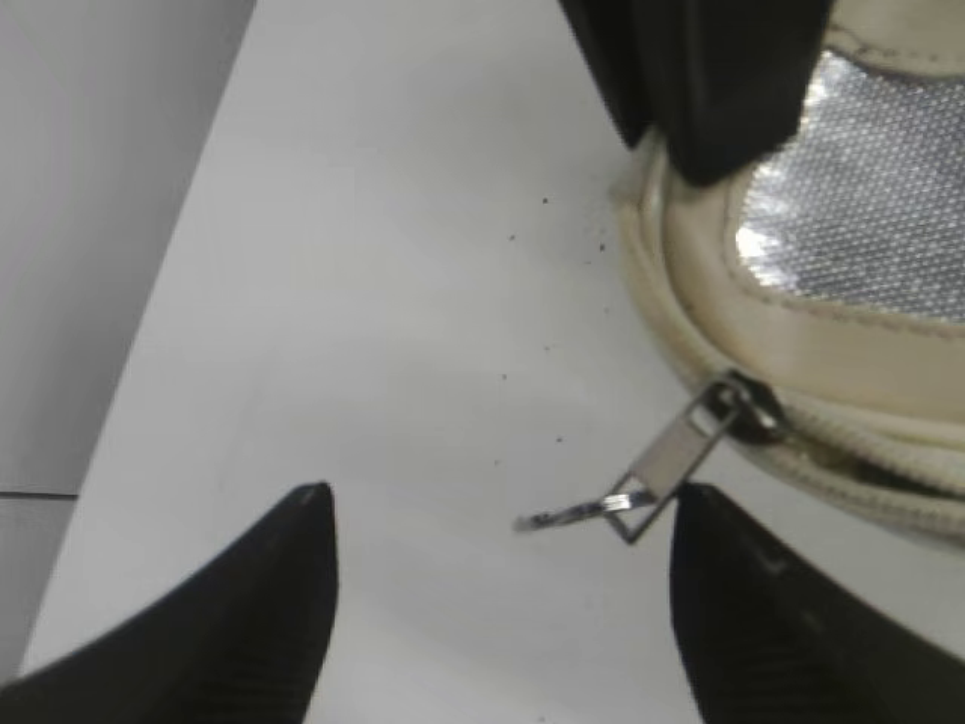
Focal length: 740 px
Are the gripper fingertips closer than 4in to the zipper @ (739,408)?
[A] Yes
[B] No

A

